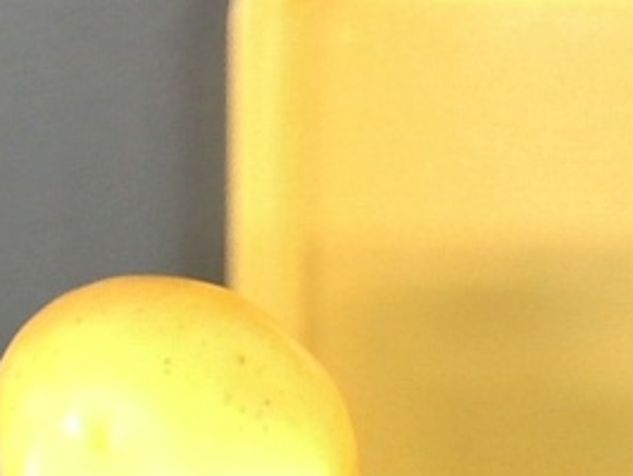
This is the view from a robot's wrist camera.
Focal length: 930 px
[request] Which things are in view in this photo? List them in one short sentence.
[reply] A rounded yellow object with small dark specks and part of a yellow tray are in view against a grey surface.
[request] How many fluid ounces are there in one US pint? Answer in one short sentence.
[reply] There are 16 US fluid ounces in one US pint.
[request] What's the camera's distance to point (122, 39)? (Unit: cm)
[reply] 30.5 centimetres
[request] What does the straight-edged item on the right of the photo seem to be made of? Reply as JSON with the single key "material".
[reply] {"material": "plastic"}
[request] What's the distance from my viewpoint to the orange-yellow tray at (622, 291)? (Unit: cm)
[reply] 33.8 centimetres
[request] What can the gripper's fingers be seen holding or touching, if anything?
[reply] Nothing; no fingers are in view
